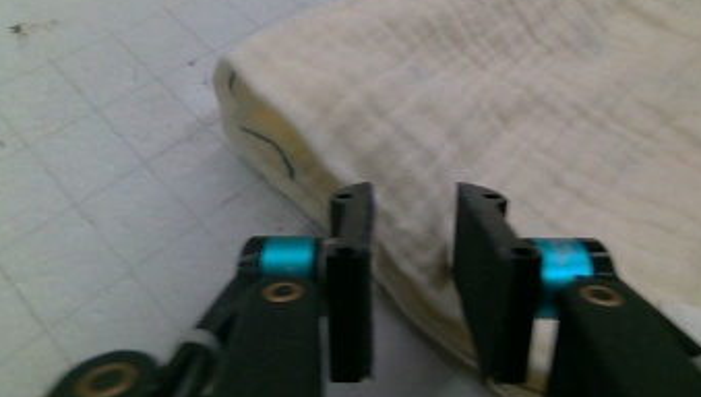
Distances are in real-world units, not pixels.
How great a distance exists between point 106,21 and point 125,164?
5.8cm

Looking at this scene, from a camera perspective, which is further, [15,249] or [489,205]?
[15,249]

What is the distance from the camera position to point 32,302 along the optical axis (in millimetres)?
105

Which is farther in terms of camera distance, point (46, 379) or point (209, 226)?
point (209, 226)

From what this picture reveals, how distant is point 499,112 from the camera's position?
0.454ft

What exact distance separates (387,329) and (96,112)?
0.338 feet

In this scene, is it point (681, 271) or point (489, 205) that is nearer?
point (489, 205)

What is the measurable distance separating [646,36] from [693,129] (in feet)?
0.159

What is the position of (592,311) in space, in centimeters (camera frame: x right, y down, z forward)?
(3.5, 1.6, 6.3)

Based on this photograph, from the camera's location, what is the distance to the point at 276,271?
7.7cm

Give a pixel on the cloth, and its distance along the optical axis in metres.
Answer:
[571,85], 0.159 metres

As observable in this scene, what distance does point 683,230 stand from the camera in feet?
0.402

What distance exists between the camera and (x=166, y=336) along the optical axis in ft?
0.342

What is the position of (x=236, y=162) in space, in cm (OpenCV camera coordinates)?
(-3.2, -1.0, 13.0)

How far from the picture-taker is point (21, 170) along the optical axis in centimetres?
12.1

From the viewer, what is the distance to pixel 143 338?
0.103 m

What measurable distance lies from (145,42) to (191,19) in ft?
0.058

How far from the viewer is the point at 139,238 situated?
4.54 inches
